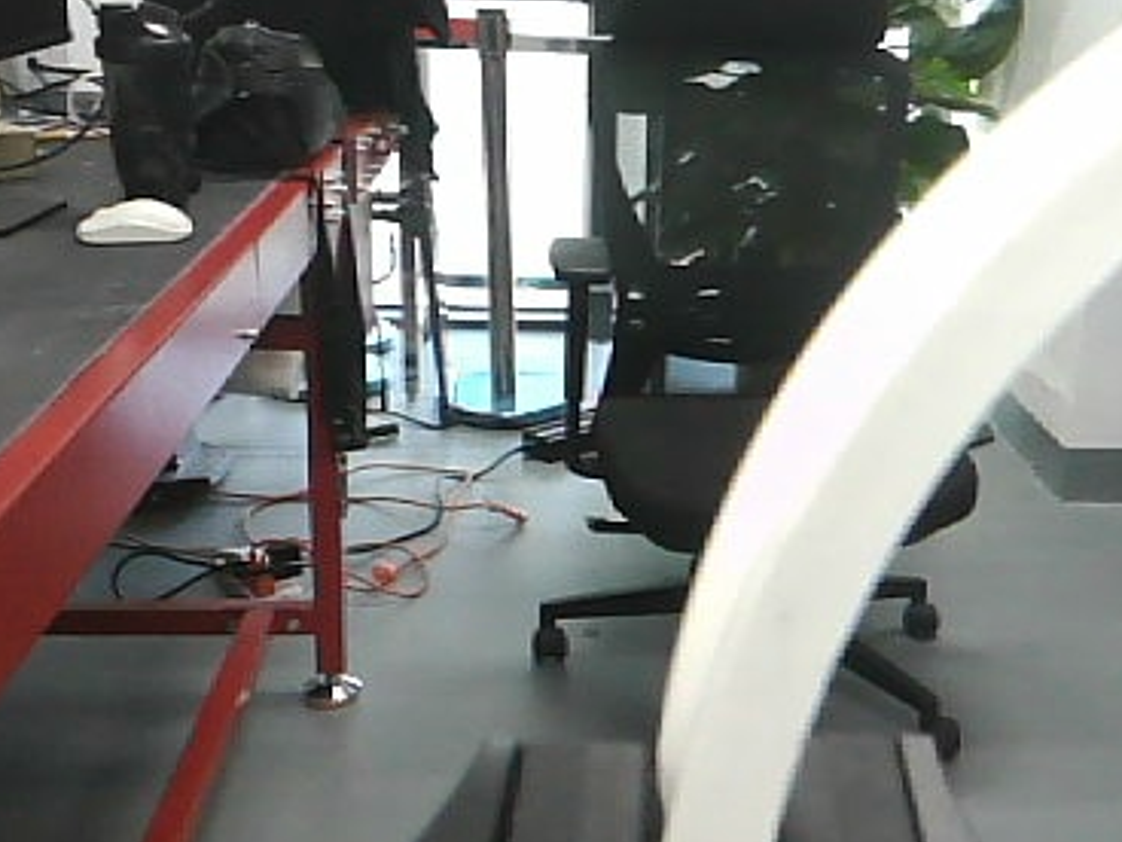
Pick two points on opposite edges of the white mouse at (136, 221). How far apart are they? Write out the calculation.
Actual span ≈ 10.3 cm
Edge pixels: (80, 221), (190, 221)
Span in pixels = 190 − 80 = 110 px
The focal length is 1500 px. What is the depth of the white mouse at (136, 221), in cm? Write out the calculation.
Distance from the camera = focal length × actual span / span in pixels = 1500 × 10.3 / 110 = 140.5 cm
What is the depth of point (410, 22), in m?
2.210
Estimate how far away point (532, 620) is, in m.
2.366
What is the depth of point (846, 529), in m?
0.082
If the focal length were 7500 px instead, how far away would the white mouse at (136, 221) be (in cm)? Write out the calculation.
Distance from the camera = focal length × actual span / span in pixels = 7500 × 10.3 / 110 = 702.3 cm
